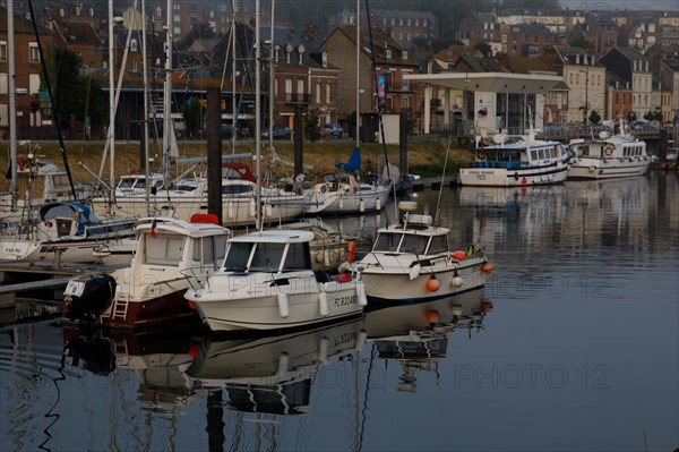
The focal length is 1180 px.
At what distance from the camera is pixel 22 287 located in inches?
1232

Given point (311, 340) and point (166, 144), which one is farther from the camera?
point (166, 144)

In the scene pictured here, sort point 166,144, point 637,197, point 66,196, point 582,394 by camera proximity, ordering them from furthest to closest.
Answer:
point 637,197 > point 66,196 > point 166,144 > point 582,394

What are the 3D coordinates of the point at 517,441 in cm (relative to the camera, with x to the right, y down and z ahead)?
(314, 378, 2081)

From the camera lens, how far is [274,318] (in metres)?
28.1

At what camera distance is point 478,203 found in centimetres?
7000

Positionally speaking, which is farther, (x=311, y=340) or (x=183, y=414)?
(x=311, y=340)

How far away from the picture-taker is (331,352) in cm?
2756

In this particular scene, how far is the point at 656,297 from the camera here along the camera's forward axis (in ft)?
116

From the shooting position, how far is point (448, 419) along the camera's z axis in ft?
73.4

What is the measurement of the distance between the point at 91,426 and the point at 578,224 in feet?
129

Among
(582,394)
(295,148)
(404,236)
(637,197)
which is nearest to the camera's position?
(582,394)

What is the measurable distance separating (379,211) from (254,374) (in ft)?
123

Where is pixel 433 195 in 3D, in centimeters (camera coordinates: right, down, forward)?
(598, -193, 7488)

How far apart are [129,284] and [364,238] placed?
71.3ft

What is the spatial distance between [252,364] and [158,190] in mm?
23897

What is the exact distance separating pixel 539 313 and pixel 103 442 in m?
15.6

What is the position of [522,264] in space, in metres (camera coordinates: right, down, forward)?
(6.55, 1.38, 42.41)

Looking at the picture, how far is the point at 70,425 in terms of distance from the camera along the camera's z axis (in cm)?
2150

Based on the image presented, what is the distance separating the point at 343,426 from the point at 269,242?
7792 millimetres

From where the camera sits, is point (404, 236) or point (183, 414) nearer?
point (183, 414)

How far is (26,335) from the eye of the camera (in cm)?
2858

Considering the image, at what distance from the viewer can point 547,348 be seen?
28.5 metres
